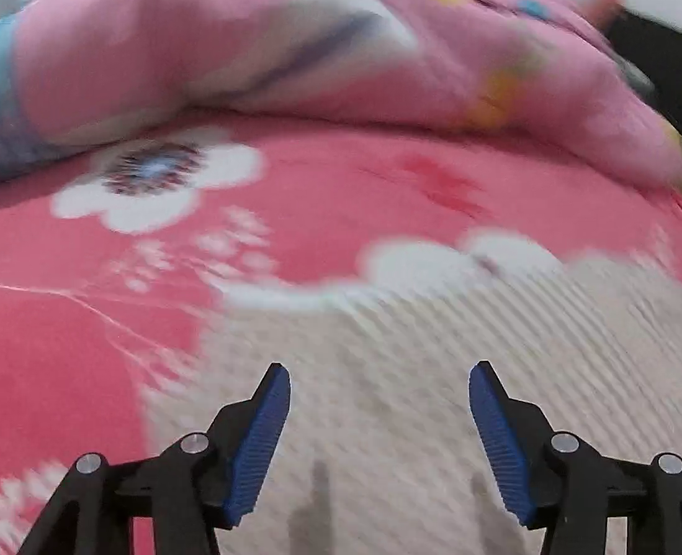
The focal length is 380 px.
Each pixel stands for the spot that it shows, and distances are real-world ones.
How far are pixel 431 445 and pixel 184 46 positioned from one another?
0.46 meters

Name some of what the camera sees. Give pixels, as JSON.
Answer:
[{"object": "bed sheet", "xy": [36, 329]}]

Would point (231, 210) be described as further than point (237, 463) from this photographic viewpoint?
Yes

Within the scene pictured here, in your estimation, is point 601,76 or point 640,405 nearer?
point 640,405

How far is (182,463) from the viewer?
0.223ft

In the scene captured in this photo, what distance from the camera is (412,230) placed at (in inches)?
13.75

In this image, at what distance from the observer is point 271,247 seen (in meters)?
0.32

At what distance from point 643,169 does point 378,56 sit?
1.648ft

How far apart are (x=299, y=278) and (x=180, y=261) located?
10.1 centimetres

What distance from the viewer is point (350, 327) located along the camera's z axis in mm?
196

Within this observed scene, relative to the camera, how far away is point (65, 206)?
0.34 metres

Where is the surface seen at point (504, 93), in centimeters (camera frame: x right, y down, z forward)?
(23.3, -27.1, 47.4)

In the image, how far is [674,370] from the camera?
0.18 metres

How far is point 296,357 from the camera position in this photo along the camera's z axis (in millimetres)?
185

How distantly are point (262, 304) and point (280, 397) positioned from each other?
0.10m

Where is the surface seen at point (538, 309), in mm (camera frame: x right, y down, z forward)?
(123, 20, 215)

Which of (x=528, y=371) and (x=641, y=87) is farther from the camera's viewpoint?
(x=641, y=87)

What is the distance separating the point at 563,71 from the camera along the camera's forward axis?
1.474ft
